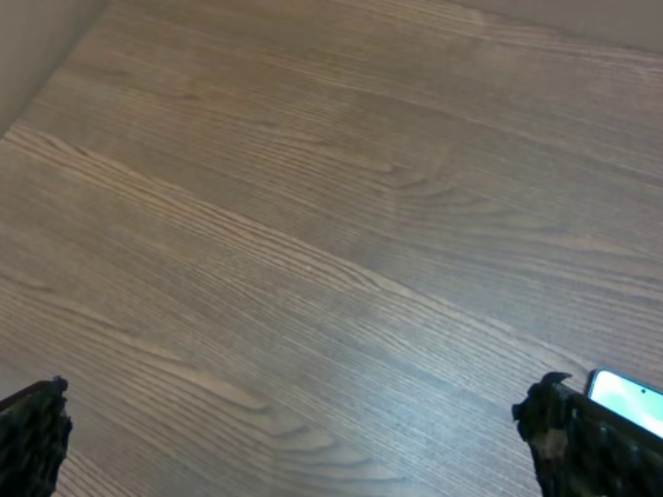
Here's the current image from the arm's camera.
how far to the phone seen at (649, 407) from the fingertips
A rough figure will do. ~43 centimeters
